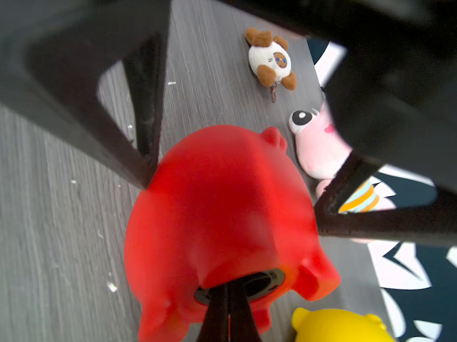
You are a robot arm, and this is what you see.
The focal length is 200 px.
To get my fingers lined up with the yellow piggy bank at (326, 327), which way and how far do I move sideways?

It's 3.4 inches to the right.

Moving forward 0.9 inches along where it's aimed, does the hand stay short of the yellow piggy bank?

yes

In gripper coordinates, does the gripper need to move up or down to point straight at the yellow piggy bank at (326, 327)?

It's down.

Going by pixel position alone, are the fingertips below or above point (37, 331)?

The fingertips appear above point (37, 331) in the picture.

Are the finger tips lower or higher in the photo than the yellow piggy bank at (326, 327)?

The finger tips are higher in the photo.

